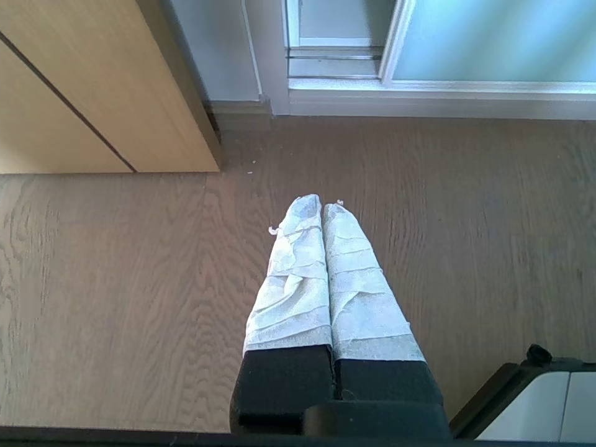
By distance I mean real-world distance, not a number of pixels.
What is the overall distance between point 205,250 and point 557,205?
1.999 ft

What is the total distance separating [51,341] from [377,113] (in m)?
0.689

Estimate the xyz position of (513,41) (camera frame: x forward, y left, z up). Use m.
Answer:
(0.600, -0.311, 0.263)

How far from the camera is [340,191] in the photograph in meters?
0.722

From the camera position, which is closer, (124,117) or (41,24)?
(41,24)

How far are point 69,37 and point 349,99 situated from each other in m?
0.463

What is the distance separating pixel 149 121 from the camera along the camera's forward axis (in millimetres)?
543

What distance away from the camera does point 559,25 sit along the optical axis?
0.570 meters

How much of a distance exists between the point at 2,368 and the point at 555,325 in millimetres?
892

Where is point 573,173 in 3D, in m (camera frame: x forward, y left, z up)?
(0.731, -0.484, 0.088)

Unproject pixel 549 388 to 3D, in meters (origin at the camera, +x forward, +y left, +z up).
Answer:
(0.388, -0.236, -0.156)

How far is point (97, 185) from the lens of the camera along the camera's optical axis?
72.3 centimetres

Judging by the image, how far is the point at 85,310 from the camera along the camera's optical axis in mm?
656

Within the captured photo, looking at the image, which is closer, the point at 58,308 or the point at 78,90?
the point at 78,90

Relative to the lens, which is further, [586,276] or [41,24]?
[586,276]

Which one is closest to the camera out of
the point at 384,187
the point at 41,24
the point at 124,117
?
the point at 41,24

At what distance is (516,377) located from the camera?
40.2 centimetres

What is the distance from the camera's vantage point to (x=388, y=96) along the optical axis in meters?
0.719

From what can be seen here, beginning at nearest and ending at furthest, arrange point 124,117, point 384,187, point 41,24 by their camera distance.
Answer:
point 41,24 < point 124,117 < point 384,187

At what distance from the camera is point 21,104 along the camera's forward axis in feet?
1.641

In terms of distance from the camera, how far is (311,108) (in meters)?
0.752

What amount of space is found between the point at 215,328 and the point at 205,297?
5.4 cm

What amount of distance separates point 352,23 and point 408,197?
1.086ft
